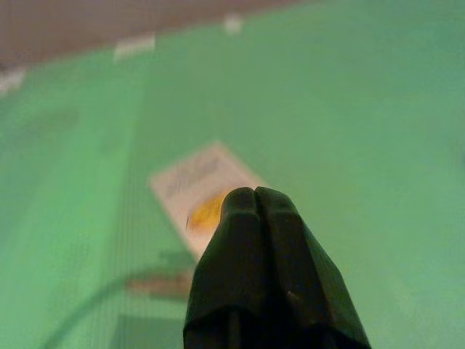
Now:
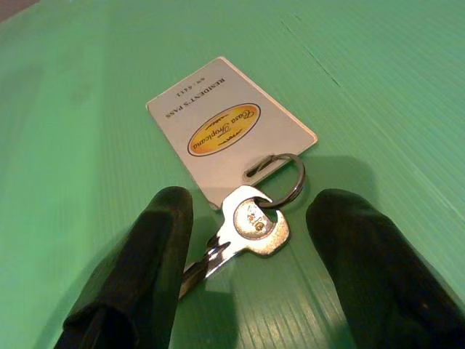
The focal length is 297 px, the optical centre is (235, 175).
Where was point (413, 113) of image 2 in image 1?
[380, 224]
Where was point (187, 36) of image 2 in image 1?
[212, 117]
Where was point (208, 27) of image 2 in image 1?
[230, 114]
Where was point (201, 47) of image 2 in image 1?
[223, 130]
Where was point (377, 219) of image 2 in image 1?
on the gripper
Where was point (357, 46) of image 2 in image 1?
[345, 162]
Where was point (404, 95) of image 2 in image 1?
[375, 208]
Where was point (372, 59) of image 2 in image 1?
[355, 175]
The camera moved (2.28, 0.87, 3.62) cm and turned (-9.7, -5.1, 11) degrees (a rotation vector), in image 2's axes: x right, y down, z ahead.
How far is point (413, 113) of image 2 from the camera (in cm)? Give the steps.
Same point in image 1: (380, 224)
Lens distortion: small
Corrected for the turn = (380, 224) rotated by (9.7, 5.1, -11) degrees = (415, 142)
Parallax in y = 142 - 113 = 29 px
Pixels from centre = 142 - 175 = -33 px
Depth = (focal length × move down - pixels from centre × move ahead) / parallax = (297 × 0.87 - (-33) × 3.62) / 29 = (258.39 - (-119.46)) / 29 = 377.85 / 29 = 13.0 cm
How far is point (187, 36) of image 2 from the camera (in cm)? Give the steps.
Same point in image 1: (212, 117)
Lens distortion: small
Corrected for the turn = (212, 117) rotated by (9.7, 5.1, -11) degrees = (222, 66)
Parallax in x = 222 - 187 = 35 px
Pixels from centre = 222 - 235 = -13 px
Depth = (focal length × move right - pixels from centre × move ahead) / parallax = (297 × 2.28 - (-13) × 3.62) / 35 = (677.16 - (-47.06)) / 35 = 724.22 / 35 = 20.7 cm
